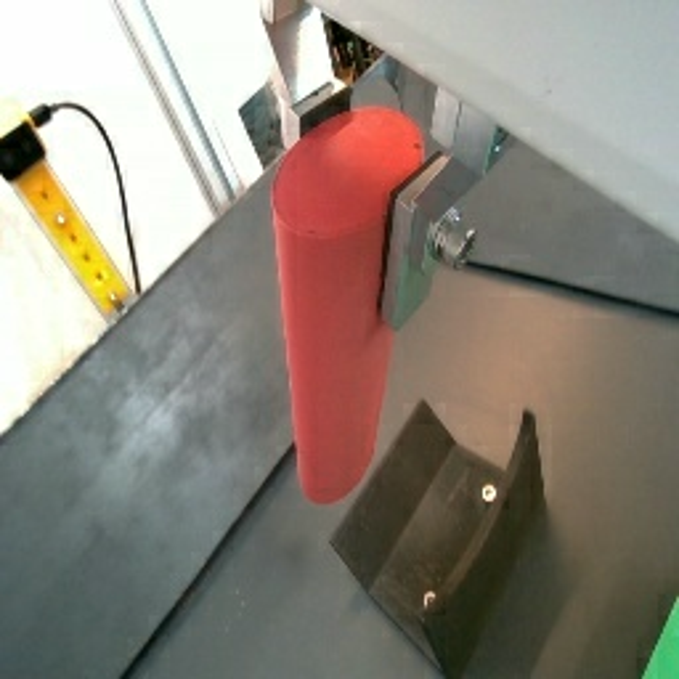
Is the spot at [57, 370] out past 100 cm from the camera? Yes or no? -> No
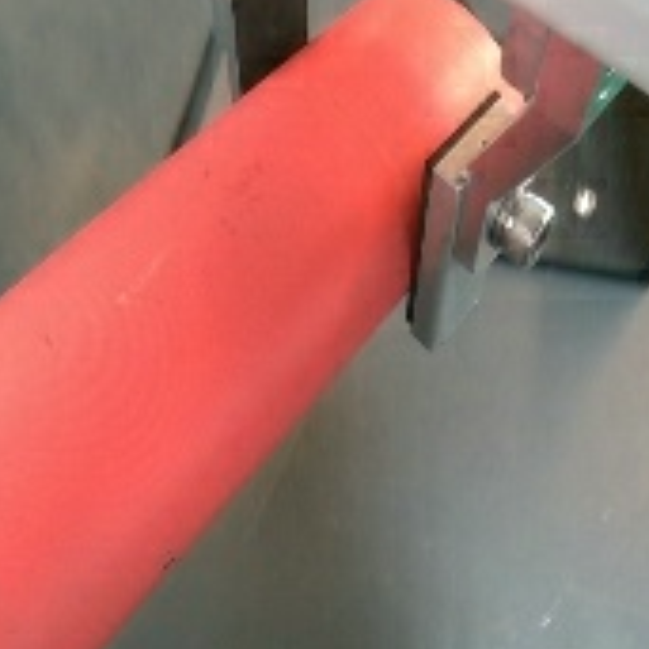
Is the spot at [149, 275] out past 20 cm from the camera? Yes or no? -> No
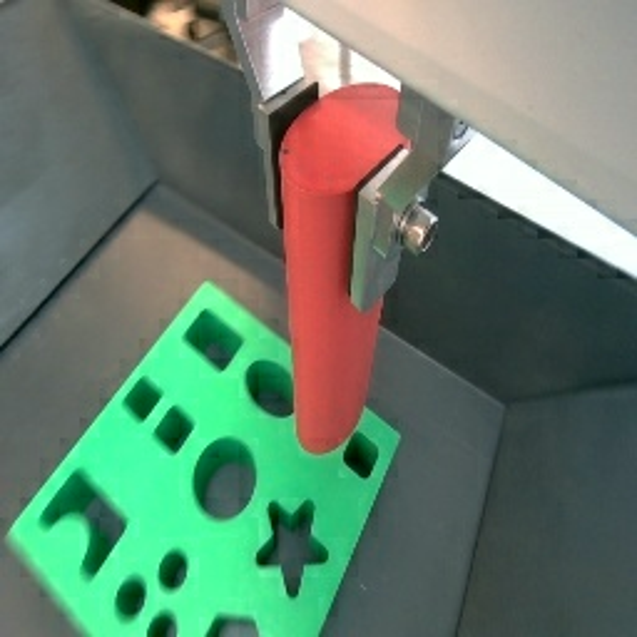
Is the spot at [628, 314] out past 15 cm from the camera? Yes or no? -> Yes
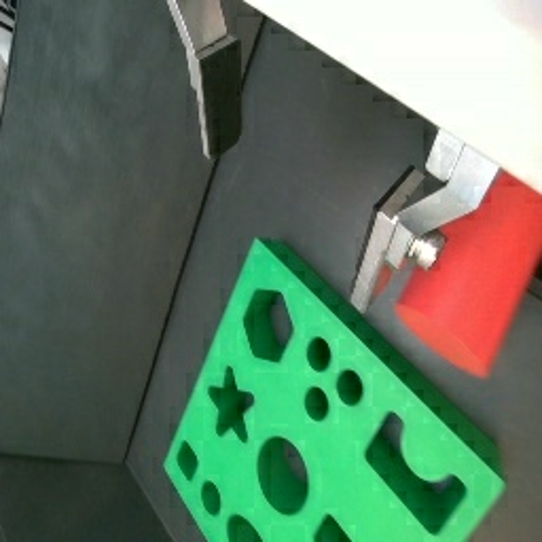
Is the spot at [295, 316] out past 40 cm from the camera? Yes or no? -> No
